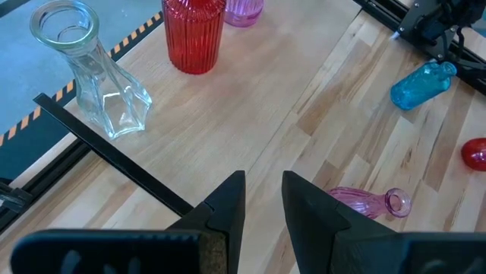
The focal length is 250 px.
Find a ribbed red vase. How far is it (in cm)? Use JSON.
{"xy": [193, 16], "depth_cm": 22.6}
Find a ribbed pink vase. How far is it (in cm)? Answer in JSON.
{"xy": [244, 16], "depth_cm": 31.5}
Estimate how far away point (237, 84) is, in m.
0.301
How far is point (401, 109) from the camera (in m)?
0.525
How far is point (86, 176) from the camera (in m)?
0.368
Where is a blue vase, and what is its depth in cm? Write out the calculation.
Position in the image: (427, 82)
Endpoints: (416, 70), (430, 97)
Size in the image = √((430 − 416)² + (97 − 70)²) = 30 px
Physical size ≈ 6.0 cm
Depth = focal length × physical size ÷ size in the image = 250 × 6.0 ÷ 30 = 50.0 cm
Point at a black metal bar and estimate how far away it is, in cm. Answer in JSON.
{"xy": [107, 151], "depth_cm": 21.9}
